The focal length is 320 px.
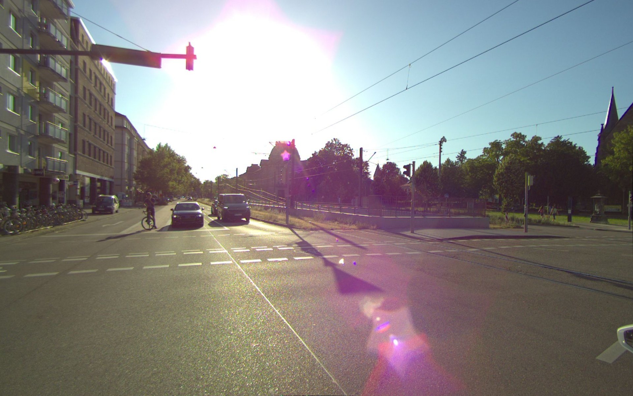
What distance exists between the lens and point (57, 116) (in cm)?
3173

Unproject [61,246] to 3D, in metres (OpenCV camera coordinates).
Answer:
(-8.42, 1.45, 10.59)

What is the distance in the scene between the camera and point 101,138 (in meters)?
48.0

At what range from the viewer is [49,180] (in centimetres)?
3040

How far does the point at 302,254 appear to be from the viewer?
896 cm

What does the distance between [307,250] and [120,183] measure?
70005 millimetres

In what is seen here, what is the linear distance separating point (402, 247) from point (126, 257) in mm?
8048

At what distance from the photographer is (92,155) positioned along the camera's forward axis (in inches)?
1750

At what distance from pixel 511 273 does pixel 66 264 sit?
33.0ft

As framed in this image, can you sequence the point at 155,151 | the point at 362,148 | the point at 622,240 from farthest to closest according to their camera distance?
1. the point at 155,151
2. the point at 362,148
3. the point at 622,240

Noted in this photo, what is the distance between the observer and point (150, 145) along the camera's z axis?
226ft

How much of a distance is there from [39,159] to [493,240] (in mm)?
33908

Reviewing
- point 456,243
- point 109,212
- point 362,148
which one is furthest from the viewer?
point 362,148

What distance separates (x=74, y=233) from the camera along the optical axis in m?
14.7

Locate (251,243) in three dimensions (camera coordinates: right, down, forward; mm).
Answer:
(-2300, 1403, 11068)

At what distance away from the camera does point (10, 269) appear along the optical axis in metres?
7.13

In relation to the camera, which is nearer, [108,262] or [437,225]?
[108,262]

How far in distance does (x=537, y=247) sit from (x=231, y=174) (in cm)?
6058

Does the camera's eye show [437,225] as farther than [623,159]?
No

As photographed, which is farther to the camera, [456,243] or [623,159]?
[623,159]

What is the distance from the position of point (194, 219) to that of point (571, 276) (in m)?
17.2

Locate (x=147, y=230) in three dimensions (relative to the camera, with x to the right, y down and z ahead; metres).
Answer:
(-8.30, 1.40, 15.72)

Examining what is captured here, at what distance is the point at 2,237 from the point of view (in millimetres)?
12524
